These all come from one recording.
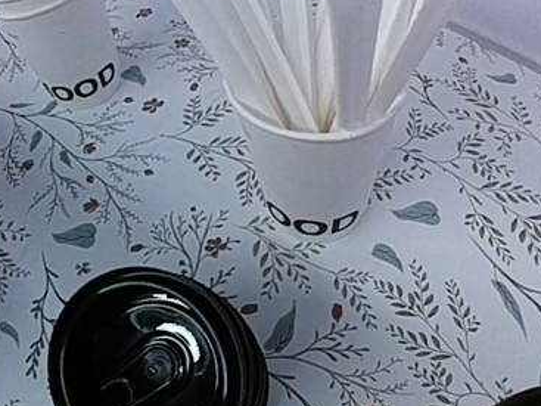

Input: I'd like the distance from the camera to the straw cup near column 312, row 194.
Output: 0.253 m.
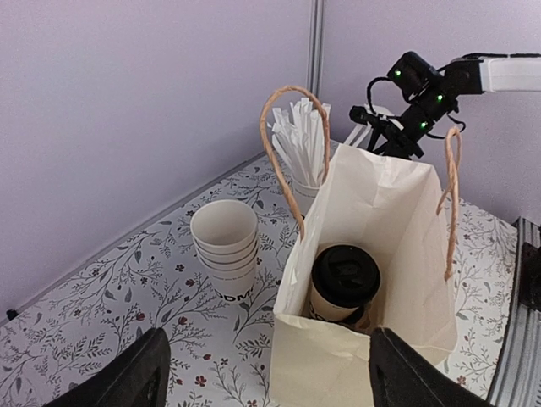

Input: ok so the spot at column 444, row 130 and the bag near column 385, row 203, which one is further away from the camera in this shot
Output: The spot at column 444, row 130.
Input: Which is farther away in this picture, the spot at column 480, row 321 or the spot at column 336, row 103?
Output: The spot at column 336, row 103.
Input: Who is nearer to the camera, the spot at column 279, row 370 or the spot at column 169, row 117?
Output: The spot at column 279, row 370.
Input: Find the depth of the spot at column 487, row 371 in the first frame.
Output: 0.254 m.
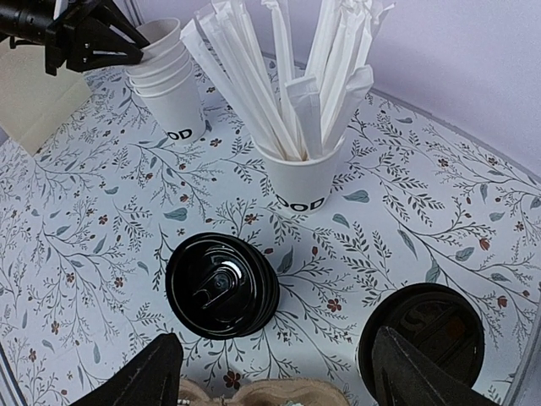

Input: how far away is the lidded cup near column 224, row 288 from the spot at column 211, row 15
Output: 0.224 m.
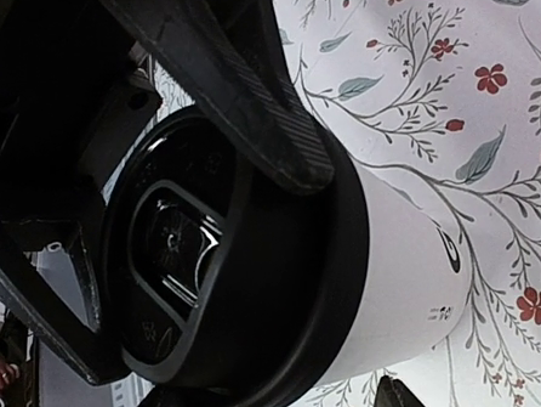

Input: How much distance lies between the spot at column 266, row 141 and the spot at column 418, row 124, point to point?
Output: 0.150 m.
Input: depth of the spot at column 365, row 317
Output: 0.091 m.
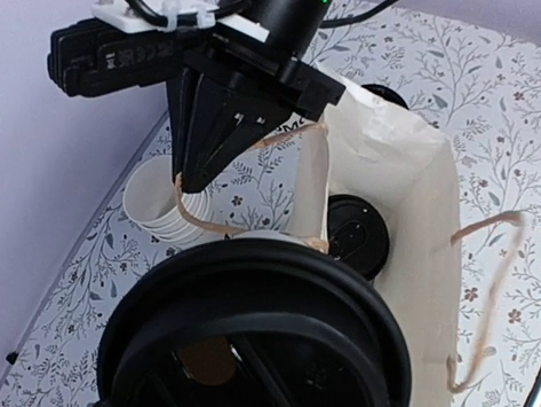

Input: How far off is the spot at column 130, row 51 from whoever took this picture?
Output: 0.132 m.
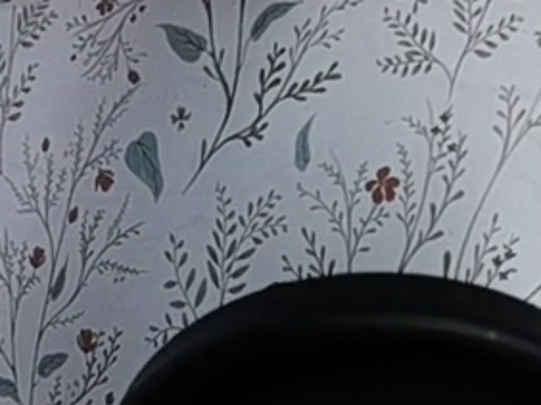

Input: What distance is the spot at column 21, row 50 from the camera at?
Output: 0.354 m.
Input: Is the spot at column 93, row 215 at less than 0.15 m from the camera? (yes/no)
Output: No.
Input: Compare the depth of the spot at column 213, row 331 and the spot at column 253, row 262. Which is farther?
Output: The spot at column 253, row 262.
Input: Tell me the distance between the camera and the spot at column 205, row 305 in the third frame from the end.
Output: 0.073 m.
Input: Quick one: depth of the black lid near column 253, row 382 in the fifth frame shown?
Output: 0.089 m.
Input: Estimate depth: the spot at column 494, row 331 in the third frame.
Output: 0.226 m.
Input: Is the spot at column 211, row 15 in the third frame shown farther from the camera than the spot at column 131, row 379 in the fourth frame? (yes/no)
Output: No.
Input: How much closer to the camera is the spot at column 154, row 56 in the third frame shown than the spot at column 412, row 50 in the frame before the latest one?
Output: 0.333 m.
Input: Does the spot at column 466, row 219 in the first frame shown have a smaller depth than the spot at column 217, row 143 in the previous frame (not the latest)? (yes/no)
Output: No.
